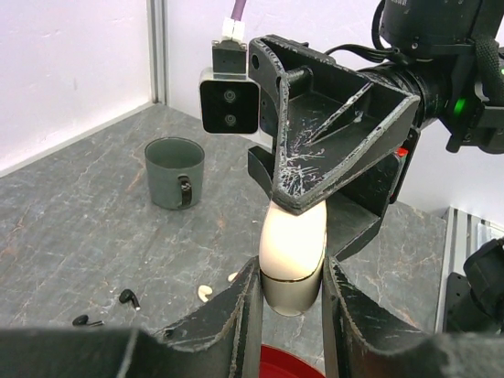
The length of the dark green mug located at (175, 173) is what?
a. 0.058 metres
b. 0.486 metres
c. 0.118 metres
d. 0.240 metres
c
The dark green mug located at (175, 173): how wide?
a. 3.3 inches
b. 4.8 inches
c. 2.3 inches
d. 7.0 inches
a
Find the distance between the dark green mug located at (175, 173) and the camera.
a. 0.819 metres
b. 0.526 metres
b
